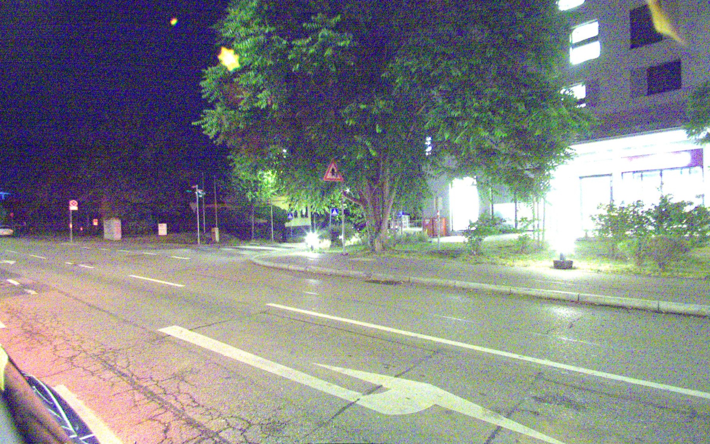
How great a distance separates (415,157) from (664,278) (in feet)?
20.1

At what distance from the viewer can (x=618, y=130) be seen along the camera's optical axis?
49.5 feet

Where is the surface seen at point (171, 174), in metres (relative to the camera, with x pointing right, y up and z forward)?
(-15.82, 3.96, 32.75)

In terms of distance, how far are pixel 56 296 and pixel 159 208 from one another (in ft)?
81.6

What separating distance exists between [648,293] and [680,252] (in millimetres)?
2420

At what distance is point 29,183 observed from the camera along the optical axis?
4469 centimetres

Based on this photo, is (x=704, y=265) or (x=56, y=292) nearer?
(x=56, y=292)

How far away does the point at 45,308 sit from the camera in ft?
21.1

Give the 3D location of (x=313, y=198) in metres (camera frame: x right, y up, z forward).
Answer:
(-1.44, 0.86, 14.72)

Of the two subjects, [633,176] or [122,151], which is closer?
[633,176]

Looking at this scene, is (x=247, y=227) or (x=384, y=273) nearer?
(x=384, y=273)

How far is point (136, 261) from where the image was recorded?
14.4 metres

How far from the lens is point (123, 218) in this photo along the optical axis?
2906cm

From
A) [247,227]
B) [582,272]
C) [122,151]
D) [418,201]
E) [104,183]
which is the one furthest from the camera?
[247,227]

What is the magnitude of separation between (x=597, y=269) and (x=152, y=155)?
3111cm

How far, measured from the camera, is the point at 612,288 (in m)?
6.58

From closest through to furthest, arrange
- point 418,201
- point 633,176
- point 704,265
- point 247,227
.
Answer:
point 704,265
point 418,201
point 633,176
point 247,227

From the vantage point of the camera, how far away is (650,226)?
10.1 m

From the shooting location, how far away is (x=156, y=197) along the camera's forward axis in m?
29.5

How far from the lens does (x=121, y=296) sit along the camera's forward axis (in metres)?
7.38

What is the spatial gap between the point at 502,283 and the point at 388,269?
292 centimetres

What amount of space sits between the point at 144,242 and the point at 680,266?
31260 mm

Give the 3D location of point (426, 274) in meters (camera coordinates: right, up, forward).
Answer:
(1.76, -1.20, 8.45)
